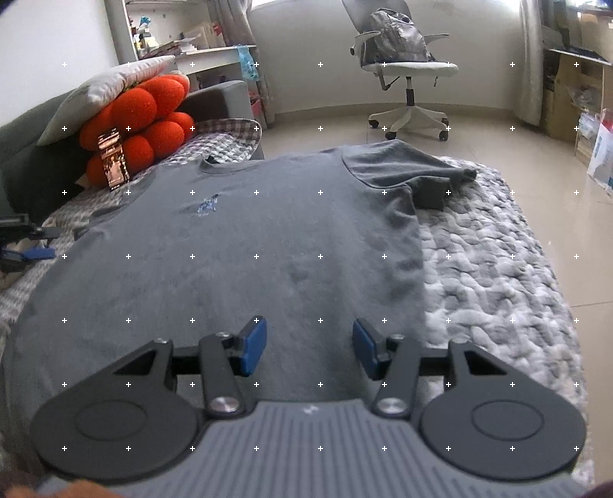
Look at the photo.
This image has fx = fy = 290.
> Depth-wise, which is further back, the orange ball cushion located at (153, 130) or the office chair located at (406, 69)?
the office chair
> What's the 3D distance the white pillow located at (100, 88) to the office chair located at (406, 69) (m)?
roughly 1.472 m
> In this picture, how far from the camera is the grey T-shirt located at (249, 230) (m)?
roughly 0.288 m
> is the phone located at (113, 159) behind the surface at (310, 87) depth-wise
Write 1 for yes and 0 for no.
0
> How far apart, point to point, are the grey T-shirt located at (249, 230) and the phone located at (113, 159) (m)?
roughly 0.575 m
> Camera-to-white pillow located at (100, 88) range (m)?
roughly 0.494 m
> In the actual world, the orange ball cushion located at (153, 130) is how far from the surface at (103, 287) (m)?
roughly 0.581 m
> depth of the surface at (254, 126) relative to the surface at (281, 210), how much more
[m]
roughly 0.504 m
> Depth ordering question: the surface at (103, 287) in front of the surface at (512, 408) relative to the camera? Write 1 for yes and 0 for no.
0
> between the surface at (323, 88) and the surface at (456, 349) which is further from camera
the surface at (323, 88)
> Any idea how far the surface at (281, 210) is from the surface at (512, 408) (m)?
roughly 0.280 m
